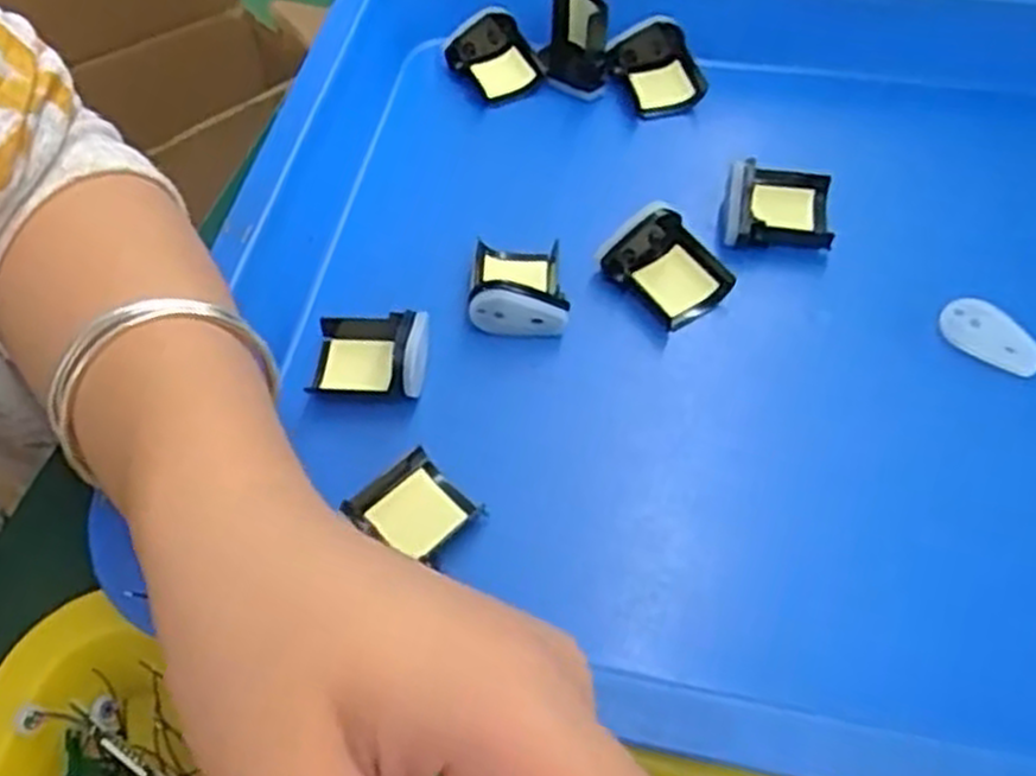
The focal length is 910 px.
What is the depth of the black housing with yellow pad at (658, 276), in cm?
34.3
